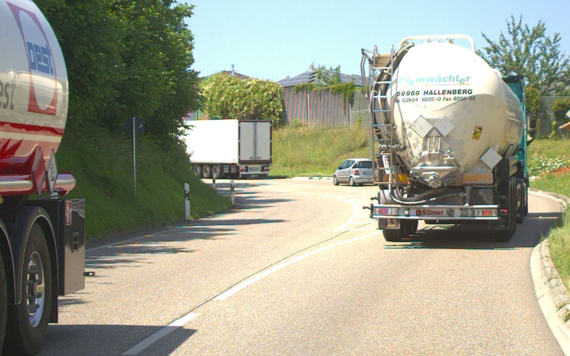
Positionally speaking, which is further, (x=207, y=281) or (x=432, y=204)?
(x=432, y=204)

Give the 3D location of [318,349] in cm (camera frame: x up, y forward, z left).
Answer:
(-140, 1137, -28)

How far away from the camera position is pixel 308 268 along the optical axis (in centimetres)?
2040

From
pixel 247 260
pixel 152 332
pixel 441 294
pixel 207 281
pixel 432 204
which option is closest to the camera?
pixel 152 332

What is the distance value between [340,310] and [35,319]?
4460mm

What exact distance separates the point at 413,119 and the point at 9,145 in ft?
48.9

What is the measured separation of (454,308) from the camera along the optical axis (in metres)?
14.6

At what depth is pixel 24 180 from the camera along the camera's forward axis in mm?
10482

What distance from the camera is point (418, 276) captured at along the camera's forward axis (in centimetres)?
1882

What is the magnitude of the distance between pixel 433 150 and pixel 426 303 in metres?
9.55

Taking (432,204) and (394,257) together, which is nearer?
(394,257)

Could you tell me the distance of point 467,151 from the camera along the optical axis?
24.5 m

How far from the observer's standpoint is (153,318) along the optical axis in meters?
13.7

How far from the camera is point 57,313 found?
37.2ft

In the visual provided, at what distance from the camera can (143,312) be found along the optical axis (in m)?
14.1

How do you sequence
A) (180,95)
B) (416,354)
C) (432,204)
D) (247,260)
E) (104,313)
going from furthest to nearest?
(180,95)
(432,204)
(247,260)
(104,313)
(416,354)

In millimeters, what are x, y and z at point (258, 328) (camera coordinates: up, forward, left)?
(-1383, 12850, 242)

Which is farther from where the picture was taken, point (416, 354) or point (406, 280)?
point (406, 280)

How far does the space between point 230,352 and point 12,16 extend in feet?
10.3

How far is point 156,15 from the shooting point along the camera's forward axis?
166 ft

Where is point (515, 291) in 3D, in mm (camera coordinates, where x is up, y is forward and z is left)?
(-1354, 16668, -2780)

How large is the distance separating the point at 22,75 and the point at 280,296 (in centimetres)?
638

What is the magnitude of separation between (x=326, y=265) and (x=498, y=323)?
7.88 m
